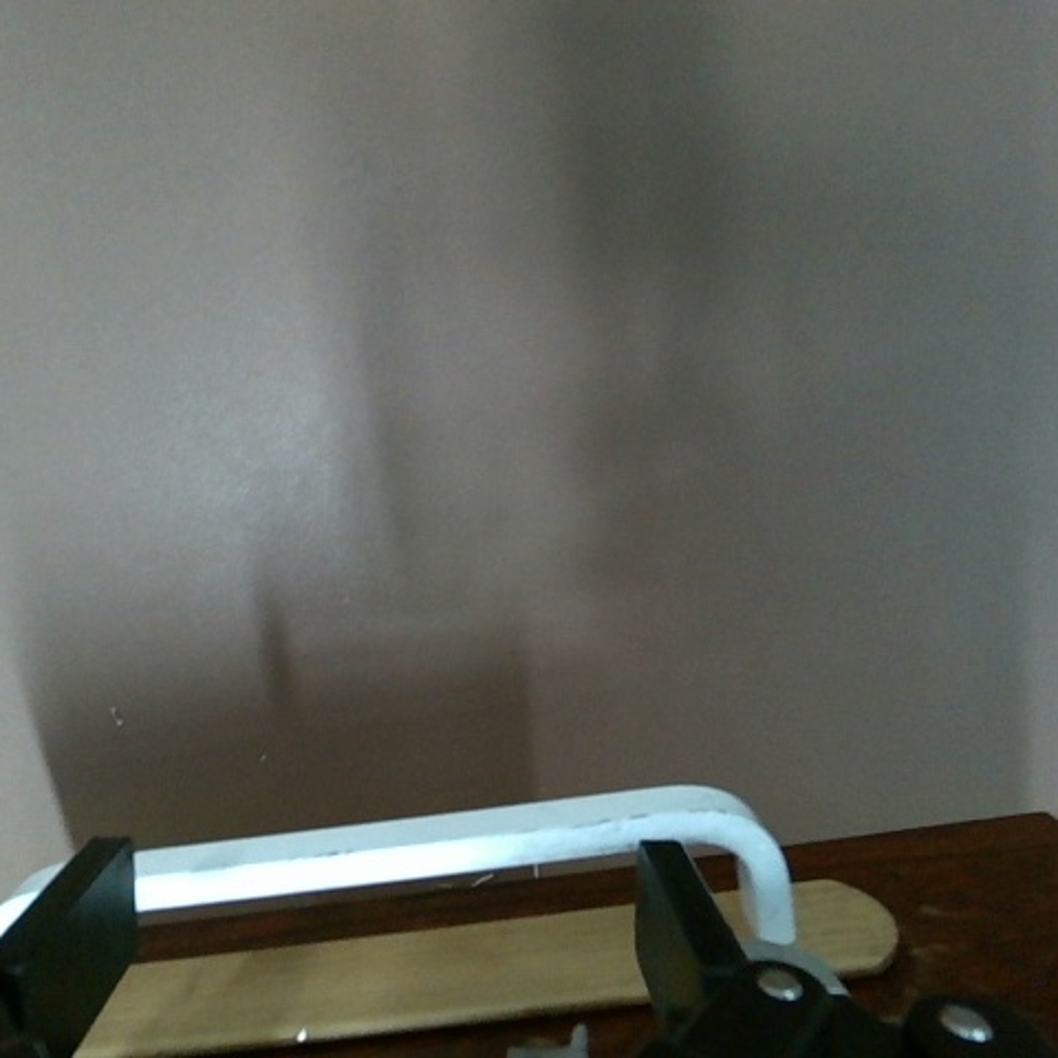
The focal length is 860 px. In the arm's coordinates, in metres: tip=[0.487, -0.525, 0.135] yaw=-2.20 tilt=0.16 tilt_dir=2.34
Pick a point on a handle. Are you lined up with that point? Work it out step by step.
Handle: pixel (391, 849)
Where the gripper would land: (388, 855)
Offset right in the image ≈ 0.001 m
Offset up in the image ≈ 0.001 m
Image right, in the arm's axes = (cos(yaw), sin(yaw)) = (cos(-2.20), sin(-2.20)) = (-0.589, -0.808)
Image up, in the arm's axes = (-sin(yaw), cos(yaw)) = (0.808, -0.589)
Move = offset right × image right + offset up × image up = 0.001 × (-0.589, -0.808) + 0.001 × (0.808, -0.589) = (0.000, -0.001) m
Target = tip + move = (0.487, -0.525) + (0.000, -0.001) = (0.487, -0.526) m
Length of the move = √(0.000² + (-0.001)²) = 0.001 m
Lined up (within 0.02 m)? 0.001 < 0.02, so yes
